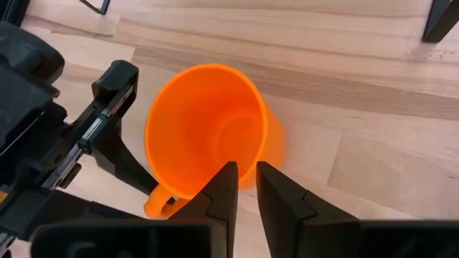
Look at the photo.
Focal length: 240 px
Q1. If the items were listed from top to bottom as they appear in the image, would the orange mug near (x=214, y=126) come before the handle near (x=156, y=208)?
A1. yes

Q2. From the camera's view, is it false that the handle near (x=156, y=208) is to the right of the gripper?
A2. yes

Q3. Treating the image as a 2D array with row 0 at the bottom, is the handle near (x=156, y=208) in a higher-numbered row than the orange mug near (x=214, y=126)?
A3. no

